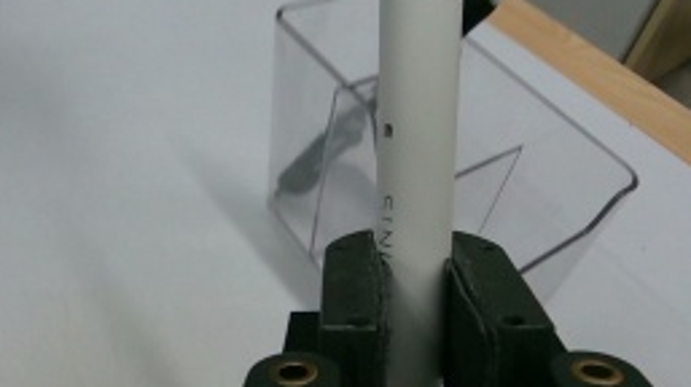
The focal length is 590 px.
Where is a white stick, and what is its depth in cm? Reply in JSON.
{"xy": [410, 232], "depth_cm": 8.8}
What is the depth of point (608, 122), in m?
0.377
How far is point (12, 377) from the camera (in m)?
0.214
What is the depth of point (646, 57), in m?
1.466
